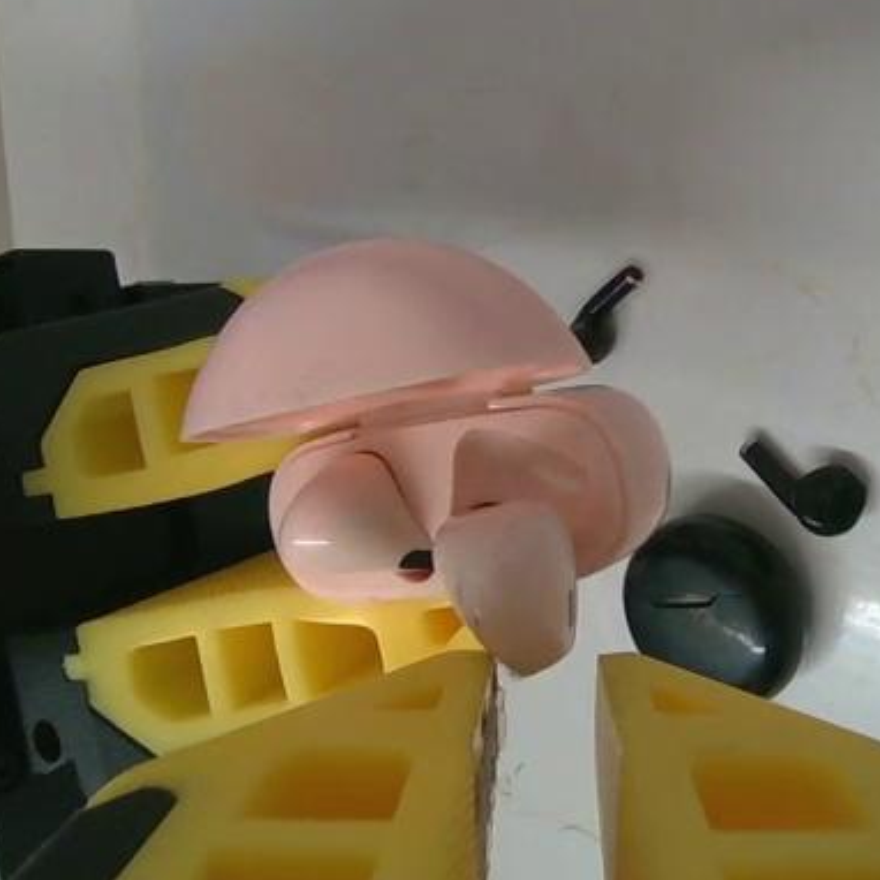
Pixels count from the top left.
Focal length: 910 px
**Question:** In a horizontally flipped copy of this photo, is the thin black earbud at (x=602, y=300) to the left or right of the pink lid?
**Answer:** left

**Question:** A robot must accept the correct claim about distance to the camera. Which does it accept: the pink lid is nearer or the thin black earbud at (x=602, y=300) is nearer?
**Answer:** the pink lid is nearer

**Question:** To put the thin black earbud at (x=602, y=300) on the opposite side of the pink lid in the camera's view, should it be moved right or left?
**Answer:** left

